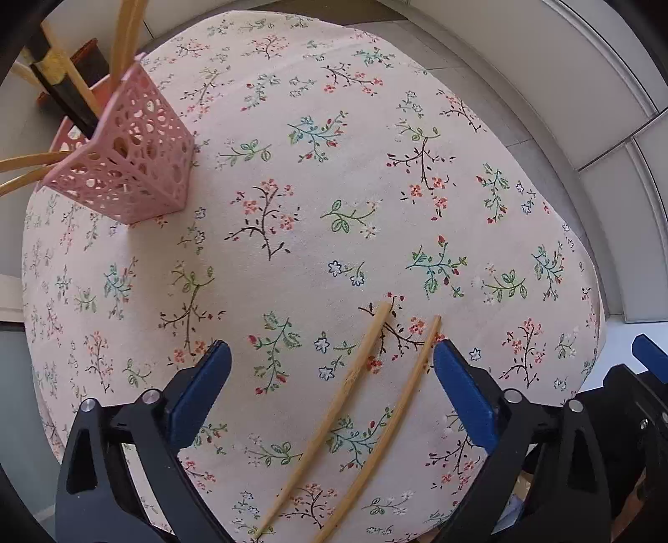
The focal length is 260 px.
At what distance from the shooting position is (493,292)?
0.159m

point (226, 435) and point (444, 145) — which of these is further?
point (444, 145)

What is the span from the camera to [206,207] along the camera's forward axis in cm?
16.6

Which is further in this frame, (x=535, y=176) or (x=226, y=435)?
(x=535, y=176)

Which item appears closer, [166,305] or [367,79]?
[166,305]

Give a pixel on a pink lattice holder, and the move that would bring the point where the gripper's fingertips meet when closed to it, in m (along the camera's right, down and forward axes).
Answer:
(128,166), offset (-0.112, -0.093, -0.032)

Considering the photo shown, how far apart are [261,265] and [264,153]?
0.084m

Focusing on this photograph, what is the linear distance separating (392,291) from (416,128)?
0.435 ft

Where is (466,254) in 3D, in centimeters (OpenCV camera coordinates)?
(9.3, -1.3, 16.3)

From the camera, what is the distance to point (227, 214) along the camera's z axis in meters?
0.165

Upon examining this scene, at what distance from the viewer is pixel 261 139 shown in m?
0.174

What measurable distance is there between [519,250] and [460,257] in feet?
0.191

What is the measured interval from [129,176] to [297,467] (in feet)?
0.705

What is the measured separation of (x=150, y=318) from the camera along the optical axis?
6.07 inches

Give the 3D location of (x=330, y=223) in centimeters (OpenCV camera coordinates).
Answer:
(-0.3, -3.2, 16.5)

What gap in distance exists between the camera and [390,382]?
0.495 feet

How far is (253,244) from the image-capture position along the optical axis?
163 millimetres

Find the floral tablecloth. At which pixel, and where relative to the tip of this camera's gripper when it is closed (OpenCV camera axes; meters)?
(334, 189), offset (0.000, -0.091, 0.038)

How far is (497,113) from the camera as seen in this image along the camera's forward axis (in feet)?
1.613
